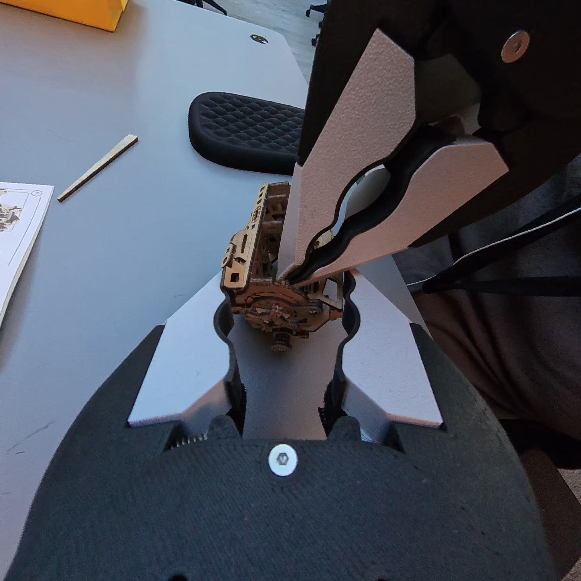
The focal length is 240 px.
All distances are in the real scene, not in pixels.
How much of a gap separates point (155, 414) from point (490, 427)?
3.28 inches

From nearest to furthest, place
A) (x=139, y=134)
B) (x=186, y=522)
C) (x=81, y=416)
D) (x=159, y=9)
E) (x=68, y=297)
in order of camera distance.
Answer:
(x=186, y=522) < (x=81, y=416) < (x=68, y=297) < (x=139, y=134) < (x=159, y=9)

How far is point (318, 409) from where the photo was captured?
0.537 feet

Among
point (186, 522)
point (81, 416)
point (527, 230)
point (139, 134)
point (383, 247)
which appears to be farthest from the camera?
point (139, 134)

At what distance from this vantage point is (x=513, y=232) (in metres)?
0.20

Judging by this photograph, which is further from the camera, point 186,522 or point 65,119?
point 65,119

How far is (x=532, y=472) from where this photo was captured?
0.30 m

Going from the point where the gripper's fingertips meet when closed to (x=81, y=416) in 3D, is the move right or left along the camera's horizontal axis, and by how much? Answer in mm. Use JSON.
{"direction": "left", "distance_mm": 53}

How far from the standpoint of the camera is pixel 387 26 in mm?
65

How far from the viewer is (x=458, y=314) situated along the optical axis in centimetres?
25.7

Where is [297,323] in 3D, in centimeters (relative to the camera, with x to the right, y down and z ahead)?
(0.4, 1.8, 13.4)

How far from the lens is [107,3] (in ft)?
1.02

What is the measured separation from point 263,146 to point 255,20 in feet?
12.48

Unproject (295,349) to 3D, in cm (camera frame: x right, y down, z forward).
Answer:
(0.4, 4.4, 18.0)

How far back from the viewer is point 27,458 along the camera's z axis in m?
0.12

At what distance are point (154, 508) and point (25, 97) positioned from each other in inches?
14.62

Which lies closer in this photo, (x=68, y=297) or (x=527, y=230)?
(x=68, y=297)

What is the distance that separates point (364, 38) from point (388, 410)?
0.329ft

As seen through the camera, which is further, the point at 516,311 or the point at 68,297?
the point at 516,311

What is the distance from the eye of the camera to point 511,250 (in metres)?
0.21

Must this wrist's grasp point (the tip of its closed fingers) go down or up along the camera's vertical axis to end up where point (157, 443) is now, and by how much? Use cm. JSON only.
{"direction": "down", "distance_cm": 5.0}

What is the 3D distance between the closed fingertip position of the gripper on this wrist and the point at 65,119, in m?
0.27

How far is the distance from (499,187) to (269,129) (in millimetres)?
271

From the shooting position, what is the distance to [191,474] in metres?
0.05

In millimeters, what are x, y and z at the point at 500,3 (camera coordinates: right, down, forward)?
(50, -68, 58)

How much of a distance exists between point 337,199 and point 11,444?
19.0cm

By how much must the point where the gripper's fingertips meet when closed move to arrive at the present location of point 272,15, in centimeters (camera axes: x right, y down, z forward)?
(-22.4, -335.8, 283.4)
